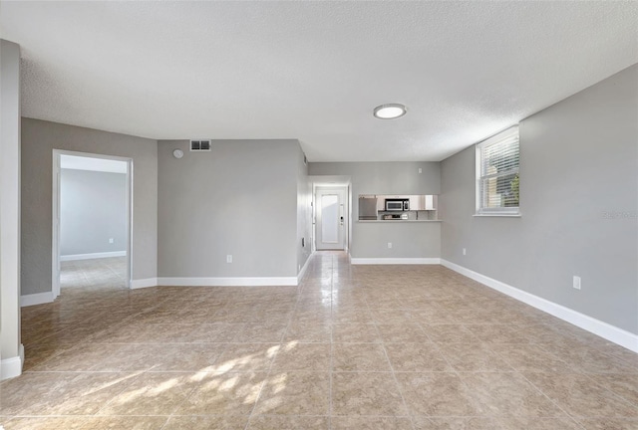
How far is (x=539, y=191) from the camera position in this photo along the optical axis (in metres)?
3.12

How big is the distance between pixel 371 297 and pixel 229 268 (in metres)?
2.29

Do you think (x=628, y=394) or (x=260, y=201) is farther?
(x=260, y=201)

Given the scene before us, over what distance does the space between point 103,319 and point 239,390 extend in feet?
7.34

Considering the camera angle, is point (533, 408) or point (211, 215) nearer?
point (533, 408)

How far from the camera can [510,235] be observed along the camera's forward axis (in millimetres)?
3652

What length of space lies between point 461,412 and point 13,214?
3.18 m

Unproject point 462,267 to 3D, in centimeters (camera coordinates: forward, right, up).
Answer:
(505, 273, -100)

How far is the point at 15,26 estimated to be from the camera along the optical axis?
1.71 m

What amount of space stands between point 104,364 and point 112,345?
13.6 inches

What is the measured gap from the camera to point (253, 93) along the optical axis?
2.63 m

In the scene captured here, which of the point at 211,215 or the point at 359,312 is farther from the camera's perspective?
the point at 211,215

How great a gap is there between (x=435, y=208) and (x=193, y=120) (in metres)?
5.25

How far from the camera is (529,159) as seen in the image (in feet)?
10.8

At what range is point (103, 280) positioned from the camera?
474 centimetres

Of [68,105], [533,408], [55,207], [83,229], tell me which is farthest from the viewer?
[83,229]

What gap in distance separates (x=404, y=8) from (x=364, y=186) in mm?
4743

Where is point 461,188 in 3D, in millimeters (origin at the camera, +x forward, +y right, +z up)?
(5105, 2739, 509)

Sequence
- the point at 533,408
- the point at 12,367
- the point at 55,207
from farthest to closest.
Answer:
the point at 55,207
the point at 12,367
the point at 533,408

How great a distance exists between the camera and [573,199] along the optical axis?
8.81ft

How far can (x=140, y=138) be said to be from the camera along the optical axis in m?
4.17

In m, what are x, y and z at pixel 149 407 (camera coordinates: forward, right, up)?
(1.54, -0.99, -1.12)

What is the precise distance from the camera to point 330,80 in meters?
2.35
